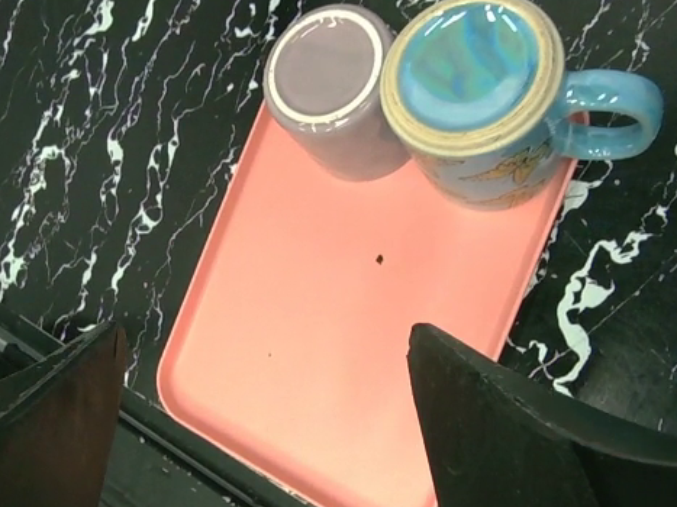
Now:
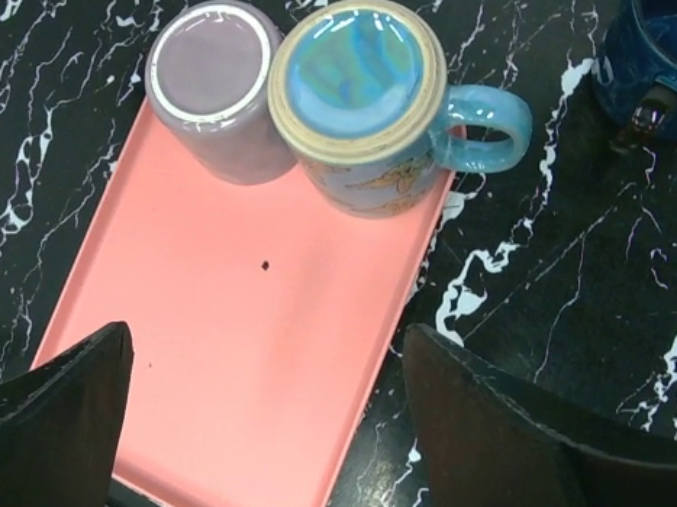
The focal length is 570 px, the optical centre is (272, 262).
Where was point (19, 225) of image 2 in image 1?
[151, 225]
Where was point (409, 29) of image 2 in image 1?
[524, 19]
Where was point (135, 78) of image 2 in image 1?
[253, 85]
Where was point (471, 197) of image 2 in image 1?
[596, 186]
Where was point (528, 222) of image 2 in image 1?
[661, 209]
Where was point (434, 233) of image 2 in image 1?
[554, 224]
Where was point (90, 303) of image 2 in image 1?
[214, 297]
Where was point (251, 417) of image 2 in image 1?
[366, 407]
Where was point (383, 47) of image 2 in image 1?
[496, 38]
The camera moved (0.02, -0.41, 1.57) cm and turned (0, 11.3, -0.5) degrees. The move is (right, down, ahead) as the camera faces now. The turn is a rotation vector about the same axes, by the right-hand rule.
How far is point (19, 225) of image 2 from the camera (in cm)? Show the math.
Same point in image 1: (151, 225)
Lens distortion: small
Without the rotation = (151, 225) rotated by (0, -11.3, 0.5) degrees = (27, 221)
Shift in x = 27 - 19 = 8 px, too small to triangulate
Depth: about 43.0 cm
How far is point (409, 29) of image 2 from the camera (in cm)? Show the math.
Same point in image 1: (524, 19)
Lens distortion: small
Without the rotation = (524, 19) rotated by (0, -11.3, 0.5) degrees = (401, 36)
Shift in x = 401 - 409 = -8 px, too small to triangulate
Depth: about 25.5 cm
